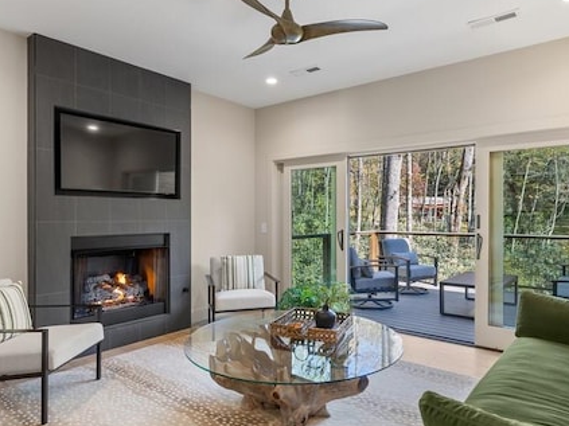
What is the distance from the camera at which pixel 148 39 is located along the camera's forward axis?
3.57 m

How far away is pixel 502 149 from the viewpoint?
374 cm

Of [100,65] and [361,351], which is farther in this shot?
[100,65]

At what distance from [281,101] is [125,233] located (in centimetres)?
254

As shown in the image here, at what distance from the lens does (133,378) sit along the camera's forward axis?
3.14 metres

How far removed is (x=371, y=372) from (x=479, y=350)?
2.21m

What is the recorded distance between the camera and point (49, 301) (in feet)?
11.7

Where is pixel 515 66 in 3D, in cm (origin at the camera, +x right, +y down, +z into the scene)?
(203, -128, 362)

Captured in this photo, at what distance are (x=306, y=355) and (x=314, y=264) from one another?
2861 mm

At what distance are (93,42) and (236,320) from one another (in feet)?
8.70

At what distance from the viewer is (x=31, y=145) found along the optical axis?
11.5 ft

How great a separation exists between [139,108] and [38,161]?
1124 mm

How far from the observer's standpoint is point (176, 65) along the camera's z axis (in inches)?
163

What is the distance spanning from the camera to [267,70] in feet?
13.9

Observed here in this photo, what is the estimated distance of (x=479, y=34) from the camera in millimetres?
3363

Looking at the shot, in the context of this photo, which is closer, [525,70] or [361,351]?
[361,351]

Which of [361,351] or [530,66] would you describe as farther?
[530,66]

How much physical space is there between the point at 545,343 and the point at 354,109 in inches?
123

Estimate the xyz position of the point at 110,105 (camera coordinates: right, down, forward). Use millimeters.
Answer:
(-1634, -1013, 3998)

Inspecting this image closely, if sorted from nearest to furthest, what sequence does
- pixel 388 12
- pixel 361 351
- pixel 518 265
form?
pixel 361 351 → pixel 388 12 → pixel 518 265

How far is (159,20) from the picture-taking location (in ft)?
10.6

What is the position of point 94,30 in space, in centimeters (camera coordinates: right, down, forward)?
(-151, -146, 340)

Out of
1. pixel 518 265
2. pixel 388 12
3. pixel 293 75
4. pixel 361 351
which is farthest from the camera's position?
pixel 293 75
